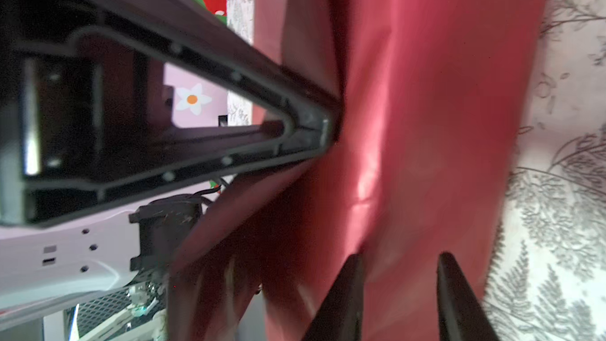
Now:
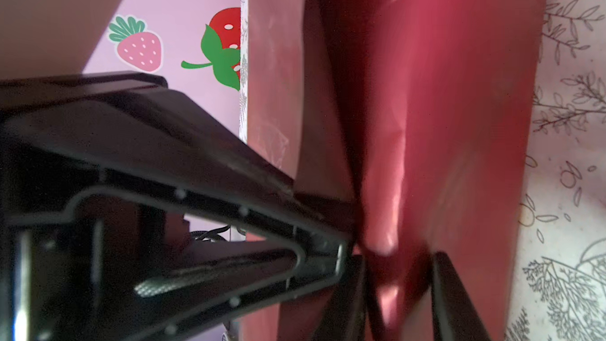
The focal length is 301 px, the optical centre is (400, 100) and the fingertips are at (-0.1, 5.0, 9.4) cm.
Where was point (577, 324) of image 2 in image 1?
[547, 223]
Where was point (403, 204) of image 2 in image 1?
[389, 93]
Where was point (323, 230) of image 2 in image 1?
[309, 105]
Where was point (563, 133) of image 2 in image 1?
[540, 46]
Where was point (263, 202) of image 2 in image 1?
[254, 71]
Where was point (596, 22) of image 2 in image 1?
out of view
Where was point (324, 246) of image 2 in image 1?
[310, 120]
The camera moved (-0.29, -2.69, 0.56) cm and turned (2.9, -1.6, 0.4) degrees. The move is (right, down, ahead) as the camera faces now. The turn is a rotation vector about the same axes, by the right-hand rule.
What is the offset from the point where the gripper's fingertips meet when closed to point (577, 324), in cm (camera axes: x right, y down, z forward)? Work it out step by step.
Match in image 1: (547, 223)
Lens distortion: small
With the camera's turn undone = (547, 223) rotated by (-2.9, 1.6, -0.4) degrees = (562, 242)
Shift in y = 242 - 324 = -82 px
Pixels from centre = 242 - 100 = 142 px
Depth = (focal length * move down - pixels from centre * move ahead) / shift = (301 * (-2.69) - 142 * 0.56) / (-82) = (-809.69 - 79.52) / (-82) = -889.21 / (-82) = 10.8 cm
Right of the camera ~ 6.3 cm
Down from the camera ~ 7.5 cm
From the fingertips = (right, down, depth) - fingertips = (6.3, 7.5, 10.8) - (-0.1, 5.0, 9.4) = (6.4, 2.5, 1.4) cm
Between the fingers? no
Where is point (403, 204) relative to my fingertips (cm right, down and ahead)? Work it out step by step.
Match in image 1: (389, 93)
Lens distortion: small
With the camera's turn undone = (389, 93) rotated by (-2.9, 1.6, -0.4) degrees = (397, 108)
Shift in y = 108 - 204 = -96 px
Pixels from centre = 108 - 100 = 8 px
Depth = (focal length * move down - pixels from centre * move ahead) / shift = (301 * (-2.69) - 8 * 0.56) / (-96) = (-809.69 - 4.48) / (-96) = -814.17 / (-96) = 8.5 cm
Right of the camera = (x - centre x) * depth / focal length = (403 - 400) * 8.5 / 301 = 0.1 cm
Down from the camera = (y - centre y) * depth / focal length = (204 - 100) * 8.5 / 301 = 2.9 cm
From the fingertips = (right, down, depth) - fingertips = (0.1, 2.9, 8.5) - (-0.1, 5.0, 9.4) = (0.2, -2.1, -0.9) cm
Between the fingers? no
